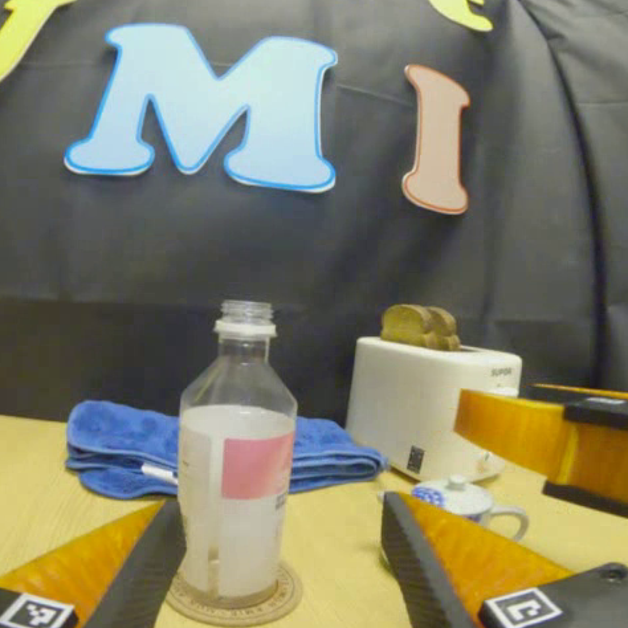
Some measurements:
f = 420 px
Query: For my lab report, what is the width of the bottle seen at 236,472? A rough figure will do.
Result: ~6 cm
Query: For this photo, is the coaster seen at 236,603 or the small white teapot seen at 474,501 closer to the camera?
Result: The coaster
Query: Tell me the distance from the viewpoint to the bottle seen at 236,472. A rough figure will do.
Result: ~19 cm
